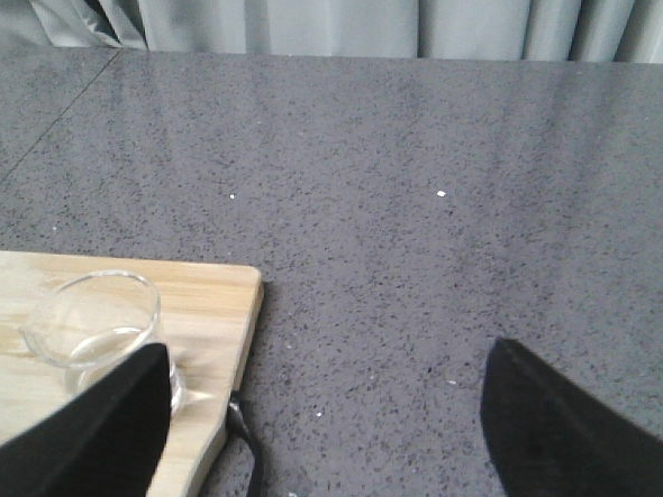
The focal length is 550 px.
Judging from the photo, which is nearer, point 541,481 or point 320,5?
point 541,481

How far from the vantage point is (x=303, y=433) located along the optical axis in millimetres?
265

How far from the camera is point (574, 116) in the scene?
1.606 feet

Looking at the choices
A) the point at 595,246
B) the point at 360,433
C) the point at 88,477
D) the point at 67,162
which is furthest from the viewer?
the point at 67,162

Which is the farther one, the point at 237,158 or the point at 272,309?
the point at 237,158

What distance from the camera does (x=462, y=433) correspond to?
0.866ft

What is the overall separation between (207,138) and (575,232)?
0.977 ft

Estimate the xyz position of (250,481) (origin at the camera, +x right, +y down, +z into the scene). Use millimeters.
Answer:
(-34, 97, 236)

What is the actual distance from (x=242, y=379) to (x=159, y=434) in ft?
0.59

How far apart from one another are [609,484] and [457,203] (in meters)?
0.34

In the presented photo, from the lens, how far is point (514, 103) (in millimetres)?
508

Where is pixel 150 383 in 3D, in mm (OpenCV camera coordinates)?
(-33, 25, 103)

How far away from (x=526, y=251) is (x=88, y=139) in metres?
0.36

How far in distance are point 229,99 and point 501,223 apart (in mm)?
283

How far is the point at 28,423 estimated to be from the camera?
24.9cm

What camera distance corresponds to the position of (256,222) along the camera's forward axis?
1.253 ft

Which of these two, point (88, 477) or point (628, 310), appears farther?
point (628, 310)

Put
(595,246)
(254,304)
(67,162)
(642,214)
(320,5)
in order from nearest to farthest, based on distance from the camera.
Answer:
1. (254,304)
2. (595,246)
3. (642,214)
4. (67,162)
5. (320,5)

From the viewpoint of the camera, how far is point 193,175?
42.4 cm

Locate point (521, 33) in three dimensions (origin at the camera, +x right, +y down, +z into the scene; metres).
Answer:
(0.198, -0.224, 0.568)

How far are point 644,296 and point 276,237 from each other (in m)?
0.23

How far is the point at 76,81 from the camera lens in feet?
1.79

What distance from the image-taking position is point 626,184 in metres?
0.41
